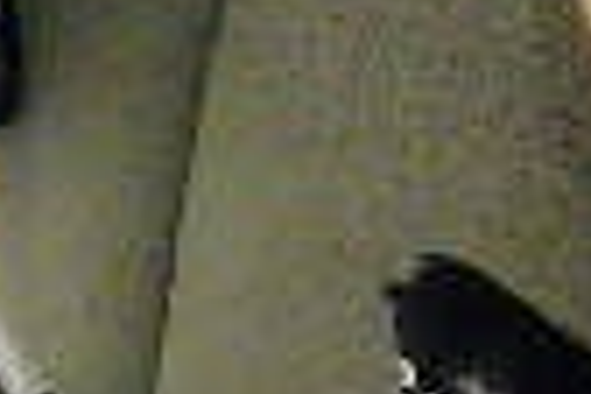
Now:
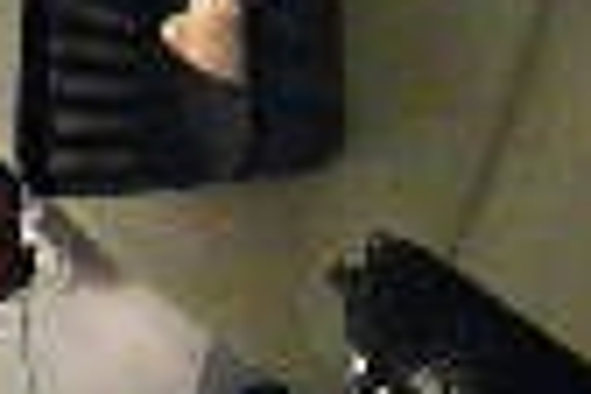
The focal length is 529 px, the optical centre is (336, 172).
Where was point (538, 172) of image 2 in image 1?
[263, 116]
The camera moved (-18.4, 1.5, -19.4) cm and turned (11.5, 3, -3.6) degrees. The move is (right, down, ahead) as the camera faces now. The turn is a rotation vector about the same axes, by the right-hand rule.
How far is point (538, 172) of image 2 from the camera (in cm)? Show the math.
In image 1: (263, 116)
Lens distortion: too large to triangulate
Depth by eye ≈ 37.7 cm
